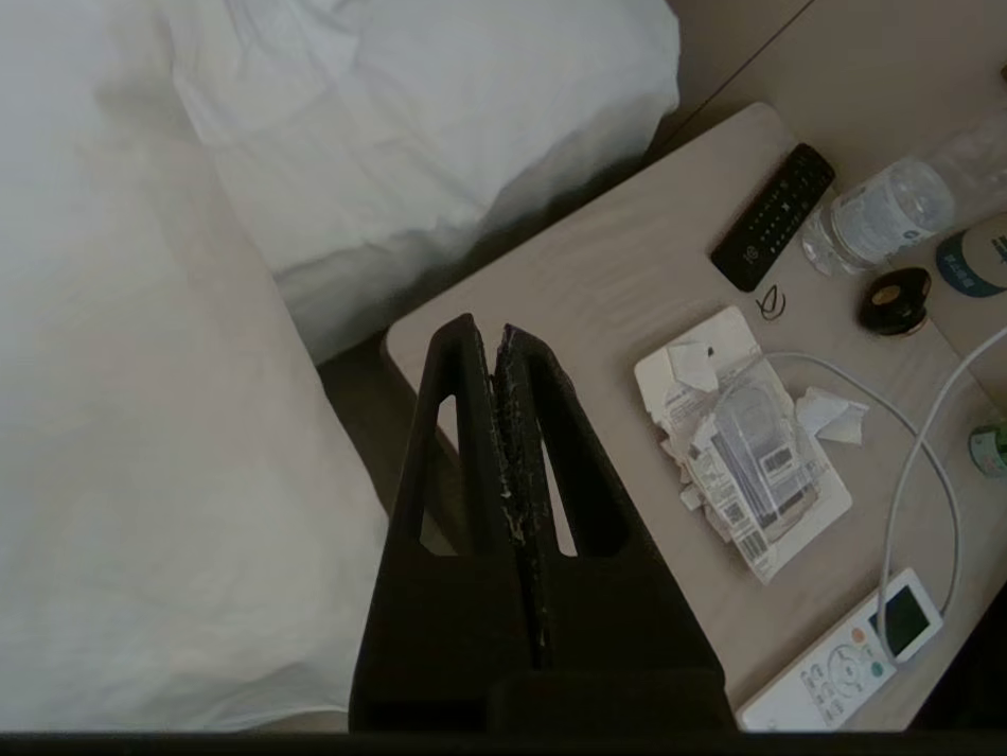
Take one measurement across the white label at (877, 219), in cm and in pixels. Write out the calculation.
Real size ≈ 6.2 cm
Opposite edges: (858, 186), (896, 252)
Size in the image = √((896 - 858)² + (252 - 186)²) = 76 px
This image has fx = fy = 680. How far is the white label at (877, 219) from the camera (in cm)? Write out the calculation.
Distance = focal length · real size / size in the image = 680 · 6.2 / 76 = 55.5 cm
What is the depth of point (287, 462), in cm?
32.1
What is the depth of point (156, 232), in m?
0.284
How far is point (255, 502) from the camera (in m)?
0.308
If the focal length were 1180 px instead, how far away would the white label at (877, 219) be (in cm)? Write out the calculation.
Distance = focal length · real size / size in the image = 1180 · 6.2 / 76 = 96.3 cm
